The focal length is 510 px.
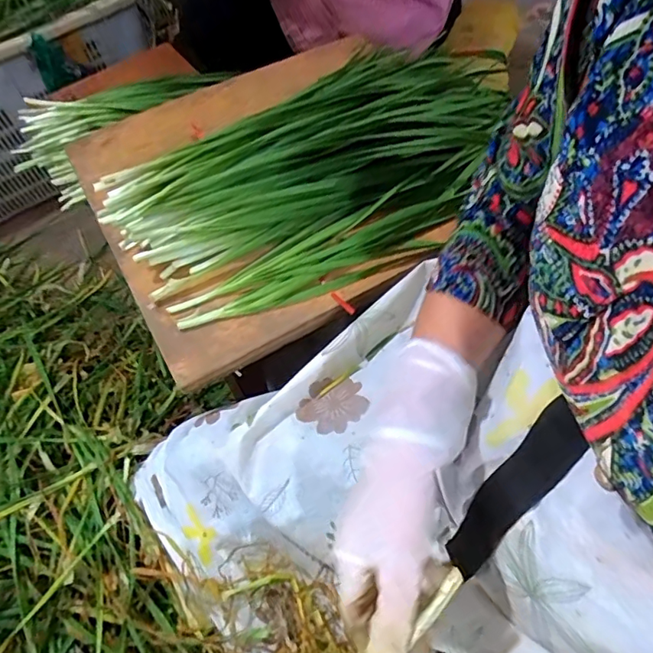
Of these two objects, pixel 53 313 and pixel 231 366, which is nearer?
pixel 231 366

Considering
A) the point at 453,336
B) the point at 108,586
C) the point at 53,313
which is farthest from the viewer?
the point at 53,313

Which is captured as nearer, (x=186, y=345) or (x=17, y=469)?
(x=186, y=345)

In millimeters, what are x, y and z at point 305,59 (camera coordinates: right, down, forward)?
(-28, -361, 693)

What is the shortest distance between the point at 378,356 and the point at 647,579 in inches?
10.93

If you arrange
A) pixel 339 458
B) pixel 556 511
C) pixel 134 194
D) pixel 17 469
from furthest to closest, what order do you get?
1. pixel 17 469
2. pixel 134 194
3. pixel 339 458
4. pixel 556 511

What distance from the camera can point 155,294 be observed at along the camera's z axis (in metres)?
0.505

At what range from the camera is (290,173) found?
1.667 feet

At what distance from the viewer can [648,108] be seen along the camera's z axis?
18.2 centimetres

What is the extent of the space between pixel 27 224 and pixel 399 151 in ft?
3.167

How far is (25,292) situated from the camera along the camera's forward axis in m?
1.033

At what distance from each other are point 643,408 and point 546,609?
18.9cm

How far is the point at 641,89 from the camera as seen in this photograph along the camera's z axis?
0.601 feet

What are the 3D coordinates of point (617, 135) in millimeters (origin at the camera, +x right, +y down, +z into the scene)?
(110, -72, 194)

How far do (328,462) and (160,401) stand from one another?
490mm

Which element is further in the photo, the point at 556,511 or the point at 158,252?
the point at 158,252

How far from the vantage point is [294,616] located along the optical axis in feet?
1.625

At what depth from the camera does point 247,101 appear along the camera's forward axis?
659 millimetres

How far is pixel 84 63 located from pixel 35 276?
1.446ft

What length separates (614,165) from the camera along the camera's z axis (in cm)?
19.5

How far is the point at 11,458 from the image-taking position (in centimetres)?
71.4

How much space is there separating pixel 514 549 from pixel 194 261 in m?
0.383

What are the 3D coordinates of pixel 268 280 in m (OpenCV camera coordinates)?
(-0.058, -0.046, 0.514)
